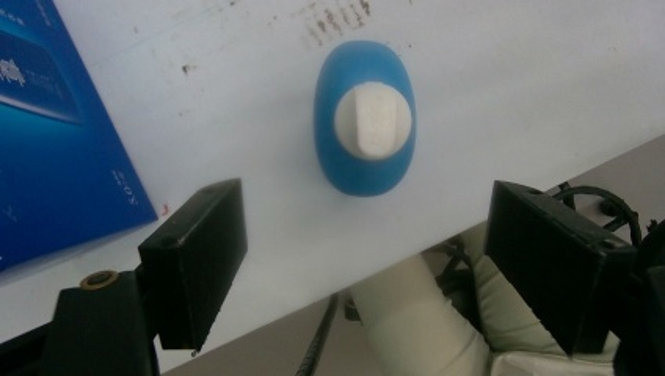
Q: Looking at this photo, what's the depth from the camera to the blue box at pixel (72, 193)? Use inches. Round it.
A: Approximately 9 inches
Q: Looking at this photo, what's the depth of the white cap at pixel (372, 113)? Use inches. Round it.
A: Approximately 5 inches
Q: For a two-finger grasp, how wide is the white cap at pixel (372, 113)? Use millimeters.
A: Approximately 32 millimeters
